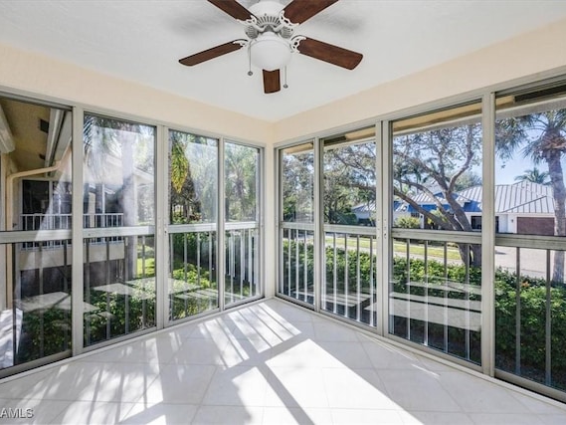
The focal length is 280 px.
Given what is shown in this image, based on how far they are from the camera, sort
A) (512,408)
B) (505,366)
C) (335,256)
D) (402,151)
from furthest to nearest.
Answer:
(335,256) > (402,151) > (505,366) > (512,408)

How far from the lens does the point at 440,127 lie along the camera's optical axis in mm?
2336

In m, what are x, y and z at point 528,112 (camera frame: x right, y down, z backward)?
(1.70, -0.69, -1.92)

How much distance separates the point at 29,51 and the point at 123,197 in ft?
4.07

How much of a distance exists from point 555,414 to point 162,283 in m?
3.11

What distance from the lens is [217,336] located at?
2.64m

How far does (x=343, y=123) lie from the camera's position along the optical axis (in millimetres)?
2906

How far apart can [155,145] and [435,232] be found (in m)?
2.74

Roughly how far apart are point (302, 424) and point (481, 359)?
1446 millimetres

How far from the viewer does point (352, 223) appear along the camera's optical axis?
2.95 m

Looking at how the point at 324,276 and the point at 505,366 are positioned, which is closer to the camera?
the point at 505,366

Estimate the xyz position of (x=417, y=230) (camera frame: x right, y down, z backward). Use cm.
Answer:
(119, 16, -245)

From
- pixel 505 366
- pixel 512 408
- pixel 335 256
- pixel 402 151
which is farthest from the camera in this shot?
pixel 335 256

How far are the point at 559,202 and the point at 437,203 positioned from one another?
0.74m

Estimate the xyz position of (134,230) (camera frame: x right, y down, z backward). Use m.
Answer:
(-1.42, 0.17, -2.66)

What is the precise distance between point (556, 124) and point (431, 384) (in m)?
1.93

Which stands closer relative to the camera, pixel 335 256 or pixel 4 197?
pixel 4 197

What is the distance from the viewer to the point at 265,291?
3.75 m

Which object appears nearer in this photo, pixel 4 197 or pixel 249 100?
pixel 4 197

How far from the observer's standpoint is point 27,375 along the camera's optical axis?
6.67 ft

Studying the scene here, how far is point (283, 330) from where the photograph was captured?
109 inches

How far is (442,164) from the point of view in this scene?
2.32 meters

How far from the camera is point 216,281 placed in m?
3.27
